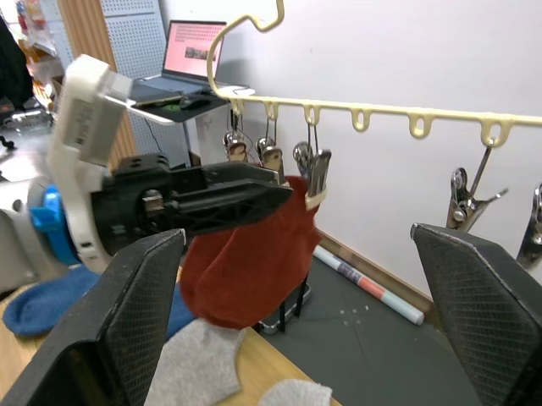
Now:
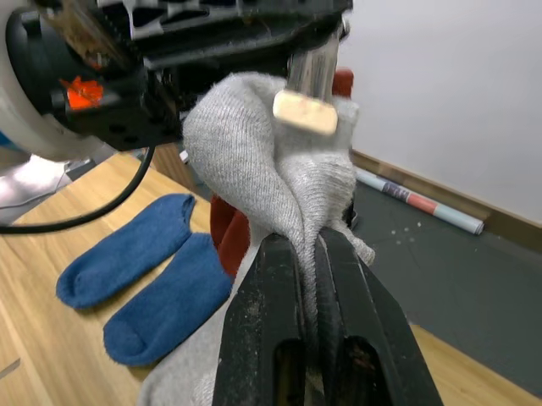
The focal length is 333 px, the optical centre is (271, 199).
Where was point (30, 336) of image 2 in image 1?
out of view
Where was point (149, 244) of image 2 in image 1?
hidden
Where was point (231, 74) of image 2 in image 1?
moved
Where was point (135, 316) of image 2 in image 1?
hidden
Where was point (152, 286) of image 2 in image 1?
hidden
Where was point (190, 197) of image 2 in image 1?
hidden
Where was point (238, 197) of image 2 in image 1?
moved
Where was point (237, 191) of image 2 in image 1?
moved
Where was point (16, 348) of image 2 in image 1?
out of view
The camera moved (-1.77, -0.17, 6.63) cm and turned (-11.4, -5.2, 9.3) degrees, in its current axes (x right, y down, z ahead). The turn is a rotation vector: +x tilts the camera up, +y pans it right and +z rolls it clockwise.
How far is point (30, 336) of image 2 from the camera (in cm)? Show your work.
Match in image 1: out of view, so can't triangulate
Depth by eye ≈ 35.1 cm
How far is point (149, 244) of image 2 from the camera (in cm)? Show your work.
Match in image 1: hidden, so can't triangulate
Depth by eye ≈ 40.3 cm
